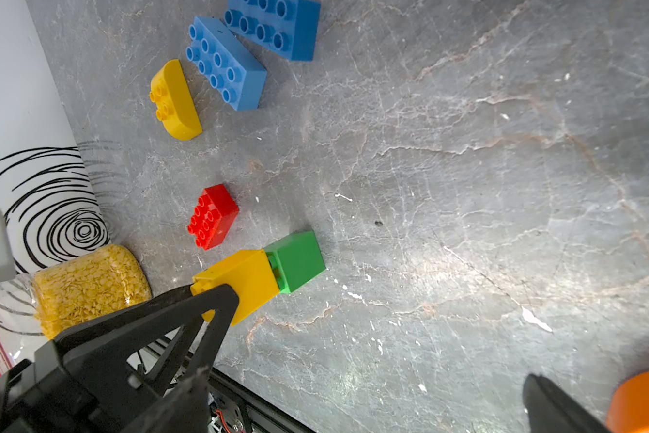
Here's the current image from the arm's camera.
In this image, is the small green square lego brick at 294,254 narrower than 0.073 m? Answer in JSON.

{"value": true}

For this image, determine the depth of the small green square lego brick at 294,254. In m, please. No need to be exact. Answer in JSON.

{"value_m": 0.24}

